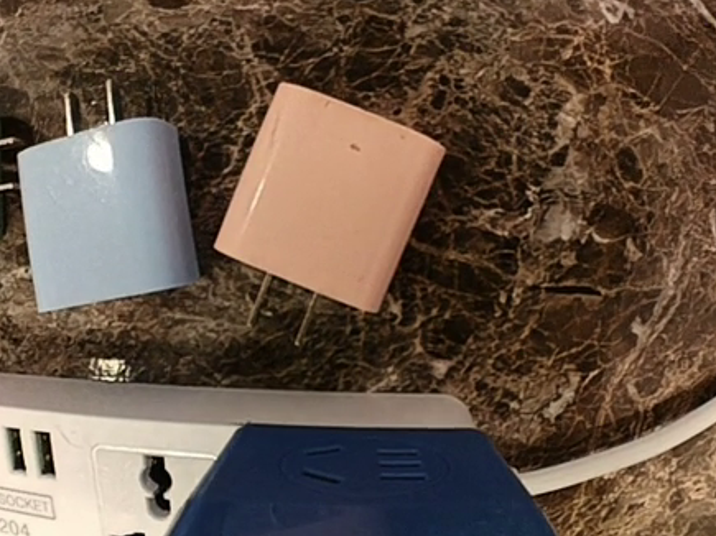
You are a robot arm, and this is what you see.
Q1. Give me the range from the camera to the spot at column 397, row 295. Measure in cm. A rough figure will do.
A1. About 15cm.

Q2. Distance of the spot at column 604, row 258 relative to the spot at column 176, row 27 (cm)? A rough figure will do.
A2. About 14cm.

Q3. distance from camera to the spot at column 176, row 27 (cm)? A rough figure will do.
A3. About 15cm.

